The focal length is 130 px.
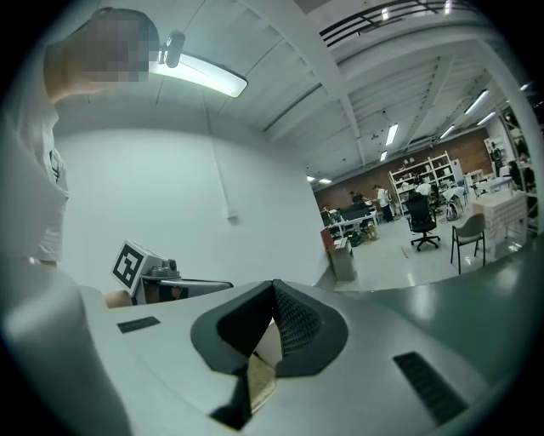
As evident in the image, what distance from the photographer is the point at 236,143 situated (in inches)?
54.16

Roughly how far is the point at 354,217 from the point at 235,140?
161.17 inches

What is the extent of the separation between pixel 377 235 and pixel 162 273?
184.97 inches

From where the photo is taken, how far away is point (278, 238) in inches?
56.21

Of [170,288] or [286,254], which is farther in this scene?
[286,254]

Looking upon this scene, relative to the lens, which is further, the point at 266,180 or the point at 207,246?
the point at 266,180

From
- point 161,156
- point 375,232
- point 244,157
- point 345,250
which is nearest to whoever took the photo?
point 161,156

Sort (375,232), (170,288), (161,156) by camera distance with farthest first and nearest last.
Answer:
(375,232), (161,156), (170,288)

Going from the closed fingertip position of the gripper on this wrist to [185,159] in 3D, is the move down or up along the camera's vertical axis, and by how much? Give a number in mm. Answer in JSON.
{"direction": "up", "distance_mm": 538}

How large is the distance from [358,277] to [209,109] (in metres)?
3.358

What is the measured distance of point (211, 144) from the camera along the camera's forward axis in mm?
1120

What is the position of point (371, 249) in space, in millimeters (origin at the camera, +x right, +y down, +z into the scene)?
(2518, 806, 2733)

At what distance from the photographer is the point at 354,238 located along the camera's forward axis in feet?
11.940

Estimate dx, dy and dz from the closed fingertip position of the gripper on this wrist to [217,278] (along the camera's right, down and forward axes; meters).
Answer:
(-0.394, 0.383, 0.739)

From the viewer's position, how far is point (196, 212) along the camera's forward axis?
0.877 m

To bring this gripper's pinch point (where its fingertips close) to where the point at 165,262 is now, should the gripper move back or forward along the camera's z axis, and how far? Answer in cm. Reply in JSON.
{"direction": "forward", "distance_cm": 6.5}

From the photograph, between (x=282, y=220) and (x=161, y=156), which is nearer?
(x=161, y=156)

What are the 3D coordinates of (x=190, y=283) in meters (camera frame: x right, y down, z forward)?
(-0.108, 0.086, 0.143)

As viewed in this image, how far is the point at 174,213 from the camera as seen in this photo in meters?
0.760

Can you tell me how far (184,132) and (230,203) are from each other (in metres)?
0.822

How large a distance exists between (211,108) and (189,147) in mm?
678

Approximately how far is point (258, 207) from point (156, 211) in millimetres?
912

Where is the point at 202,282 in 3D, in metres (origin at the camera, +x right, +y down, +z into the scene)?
(-0.095, 0.088, 0.153)

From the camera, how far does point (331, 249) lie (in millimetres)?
2079

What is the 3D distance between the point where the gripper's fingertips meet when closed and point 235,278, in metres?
0.985

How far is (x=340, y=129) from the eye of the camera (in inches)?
88.85

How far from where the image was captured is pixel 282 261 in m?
1.373
